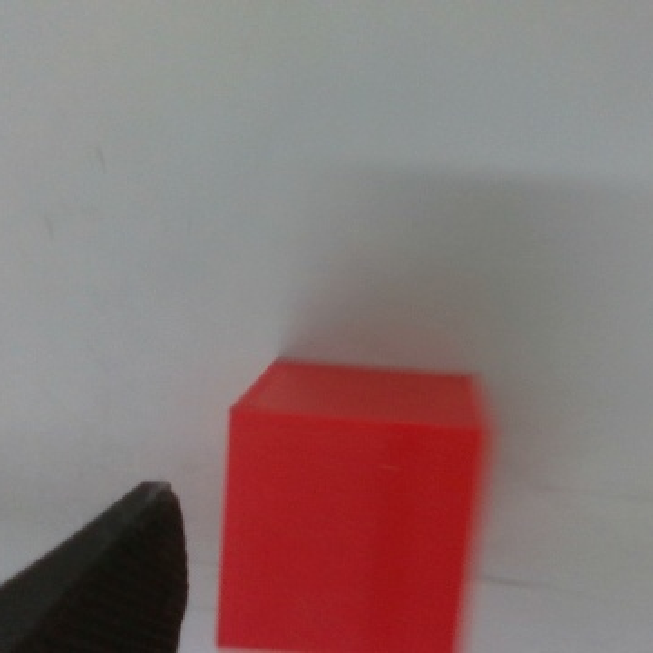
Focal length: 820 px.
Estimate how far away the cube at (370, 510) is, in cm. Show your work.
Physical span ≈ 4.9 cm
Endpoints: (223, 502), (473, 517)
Span in pixels = sqrt((473 - 223)^2 + (517 - 502)^2) = 250 px
Distance from the camera = focal length * physical span / span in pixels = 820 * 4.9 / 250 = 16.1 cm
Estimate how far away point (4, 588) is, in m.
0.087
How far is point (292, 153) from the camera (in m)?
0.189
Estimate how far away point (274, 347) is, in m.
0.197
